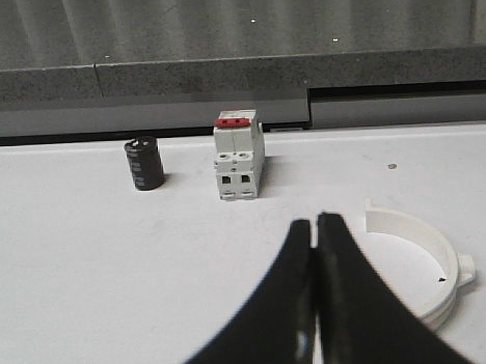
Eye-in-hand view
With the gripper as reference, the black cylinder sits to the left.
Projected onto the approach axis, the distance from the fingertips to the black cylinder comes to 34.7 cm.
